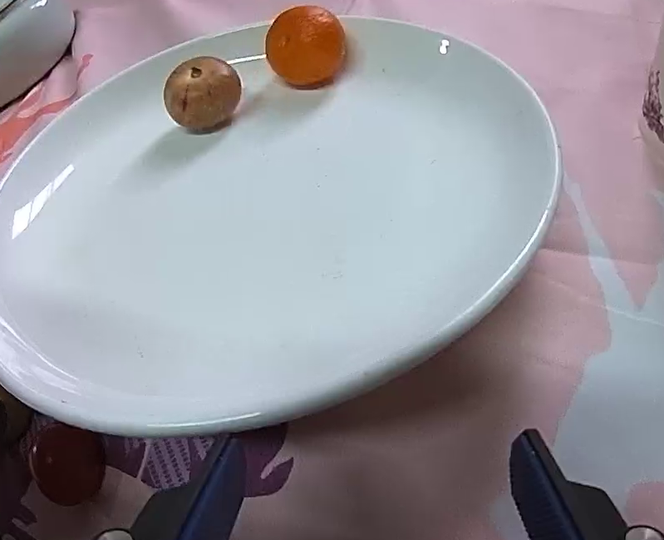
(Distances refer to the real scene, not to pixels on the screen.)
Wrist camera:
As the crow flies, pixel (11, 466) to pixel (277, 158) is 7.6 inches.
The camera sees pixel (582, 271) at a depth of 7.5 inches.
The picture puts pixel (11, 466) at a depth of 7.4 inches.
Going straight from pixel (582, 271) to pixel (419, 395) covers 3.3 inches.
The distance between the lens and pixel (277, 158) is 9.4 inches.
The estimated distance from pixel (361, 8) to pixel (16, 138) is 10.2 inches.
